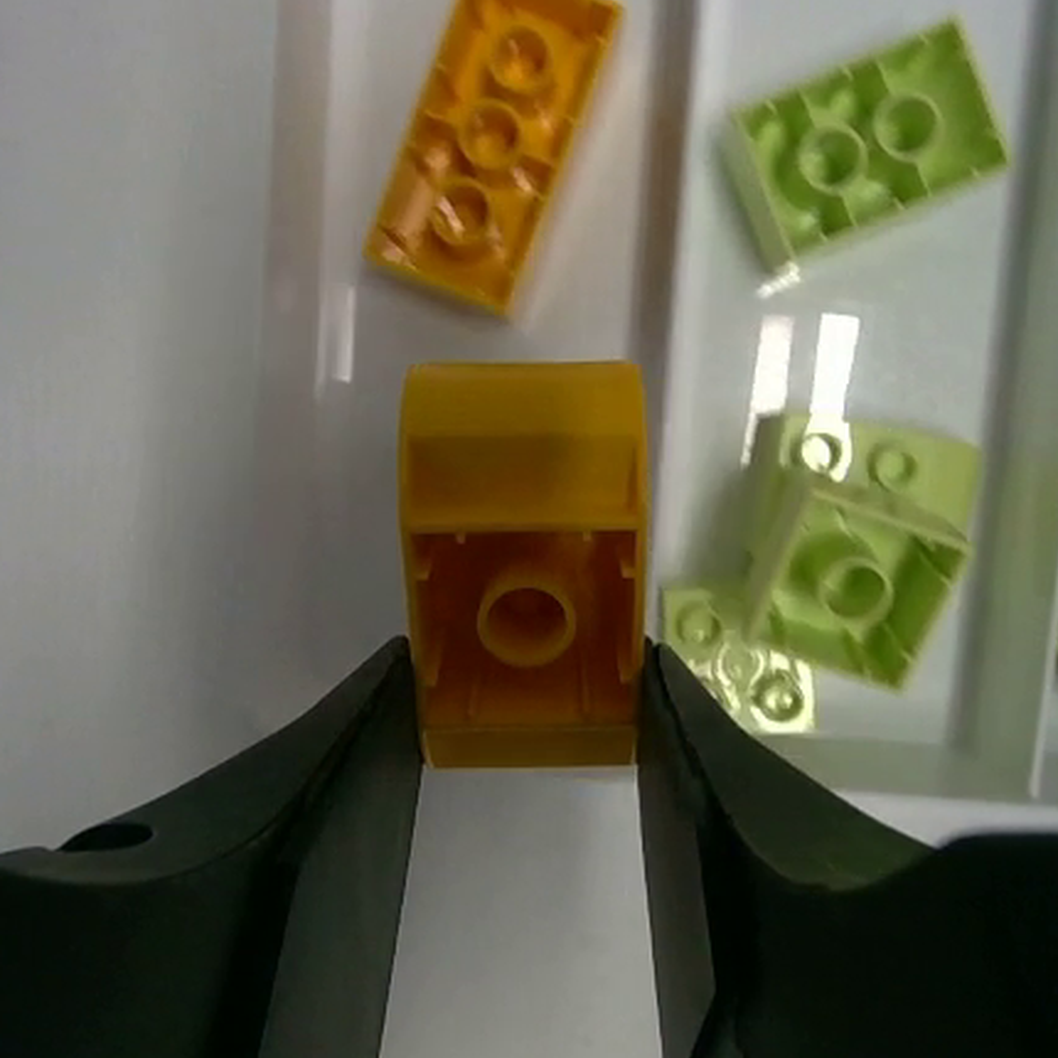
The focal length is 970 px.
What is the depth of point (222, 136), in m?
0.216
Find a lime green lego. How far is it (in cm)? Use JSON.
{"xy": [894, 129], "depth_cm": 19.2}
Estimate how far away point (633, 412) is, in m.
0.119
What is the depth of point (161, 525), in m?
0.226
